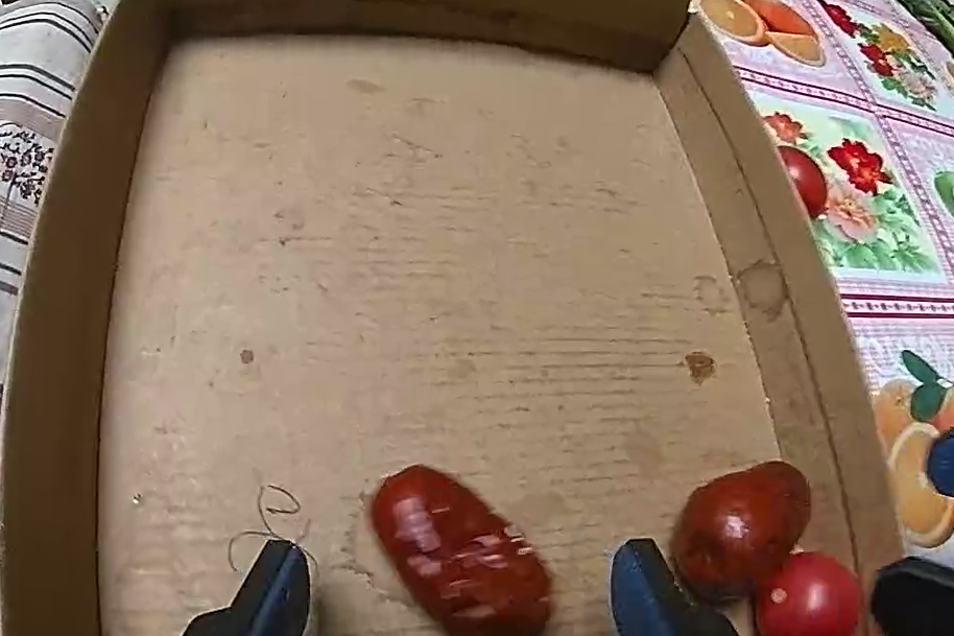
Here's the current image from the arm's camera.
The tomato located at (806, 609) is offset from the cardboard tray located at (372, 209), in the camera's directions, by 115 millimetres right, 109 millimetres down and 39 millimetres back.
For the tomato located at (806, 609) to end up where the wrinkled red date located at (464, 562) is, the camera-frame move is 88 millimetres left, 22 millimetres up and 17 millimetres back.
